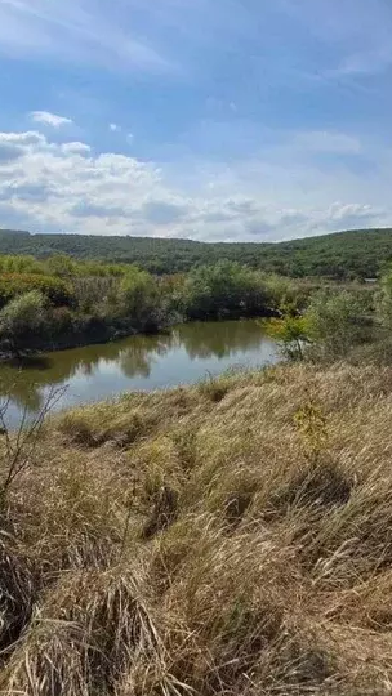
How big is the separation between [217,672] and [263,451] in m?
2.09

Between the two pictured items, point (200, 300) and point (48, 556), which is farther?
point (200, 300)

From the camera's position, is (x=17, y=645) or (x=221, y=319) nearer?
(x=17, y=645)

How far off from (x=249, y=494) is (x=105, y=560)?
1139mm

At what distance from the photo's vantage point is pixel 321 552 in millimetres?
2998

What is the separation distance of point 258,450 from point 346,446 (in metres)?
0.62

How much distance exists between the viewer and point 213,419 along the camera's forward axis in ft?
21.6

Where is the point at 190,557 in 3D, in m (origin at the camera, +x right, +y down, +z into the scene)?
(-0.03, 0.98, 2.69)

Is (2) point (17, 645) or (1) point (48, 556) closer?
(2) point (17, 645)

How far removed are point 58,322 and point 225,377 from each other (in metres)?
14.7

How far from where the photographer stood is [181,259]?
226 feet

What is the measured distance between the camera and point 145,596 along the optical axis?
7.78 ft

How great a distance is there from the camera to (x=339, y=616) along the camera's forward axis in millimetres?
2527

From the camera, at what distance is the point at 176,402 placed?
910cm

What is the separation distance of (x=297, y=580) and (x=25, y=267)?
104ft

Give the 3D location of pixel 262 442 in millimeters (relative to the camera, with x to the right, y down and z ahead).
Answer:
(503, 710, 4261)

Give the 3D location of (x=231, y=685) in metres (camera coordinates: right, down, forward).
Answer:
(0.12, 1.18, 2.07)

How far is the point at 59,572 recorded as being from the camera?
101 inches

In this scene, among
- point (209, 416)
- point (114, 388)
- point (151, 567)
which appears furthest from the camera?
point (114, 388)

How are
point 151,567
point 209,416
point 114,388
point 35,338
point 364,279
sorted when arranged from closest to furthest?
point 151,567 → point 209,416 → point 114,388 → point 35,338 → point 364,279

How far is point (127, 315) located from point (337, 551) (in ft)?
85.0

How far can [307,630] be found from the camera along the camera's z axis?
7.48ft

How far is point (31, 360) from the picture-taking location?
21137 mm
